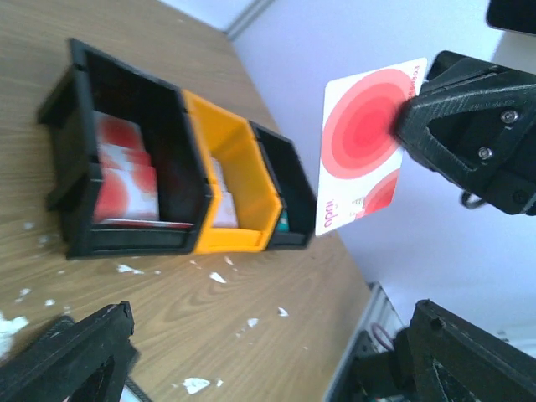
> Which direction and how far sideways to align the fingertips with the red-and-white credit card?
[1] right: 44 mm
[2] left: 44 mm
[1]
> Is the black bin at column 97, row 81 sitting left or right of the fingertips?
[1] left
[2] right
[1]
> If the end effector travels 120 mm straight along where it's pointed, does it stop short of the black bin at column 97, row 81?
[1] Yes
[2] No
[1]
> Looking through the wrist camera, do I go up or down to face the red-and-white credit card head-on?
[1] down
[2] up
[2]
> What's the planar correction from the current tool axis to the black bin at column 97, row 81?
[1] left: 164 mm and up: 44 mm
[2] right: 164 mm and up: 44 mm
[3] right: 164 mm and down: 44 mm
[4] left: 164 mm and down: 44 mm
[1]
